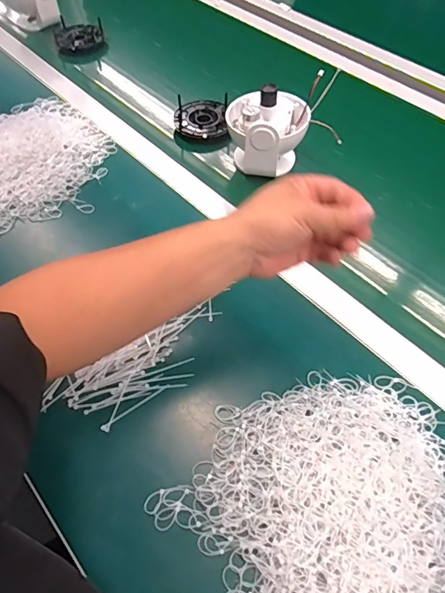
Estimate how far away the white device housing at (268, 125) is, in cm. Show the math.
Opposite edges: (268, 84), (268, 177)
Actual size: about 13.6 cm
Apparent size = 177 - 84 = 93 px
Focal length: about 430 px
Depth = focal length * actual size / apparent size = 430 * 13.6 / 93 = 62.9 cm
